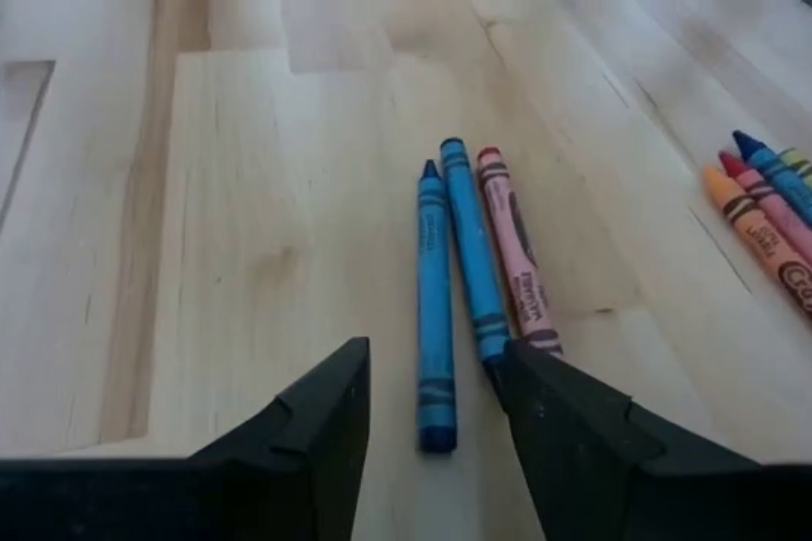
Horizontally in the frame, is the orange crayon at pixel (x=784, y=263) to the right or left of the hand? right
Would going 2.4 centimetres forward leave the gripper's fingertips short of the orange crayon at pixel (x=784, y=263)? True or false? true
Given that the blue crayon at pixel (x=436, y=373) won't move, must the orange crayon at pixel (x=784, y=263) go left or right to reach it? left
